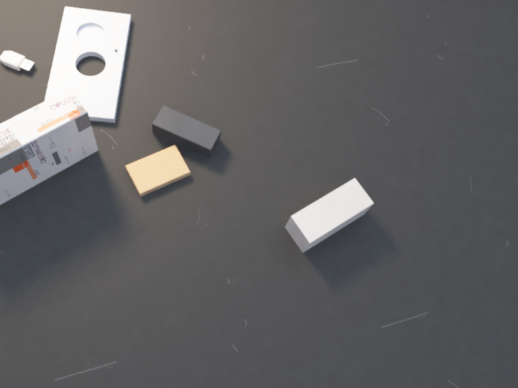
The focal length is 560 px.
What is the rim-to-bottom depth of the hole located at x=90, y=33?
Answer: 0.2 inches
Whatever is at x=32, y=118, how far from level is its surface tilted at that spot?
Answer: 0°
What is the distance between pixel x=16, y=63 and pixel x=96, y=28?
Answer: 3.9 inches
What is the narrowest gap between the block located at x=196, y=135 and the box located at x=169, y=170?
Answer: 0.2 inches
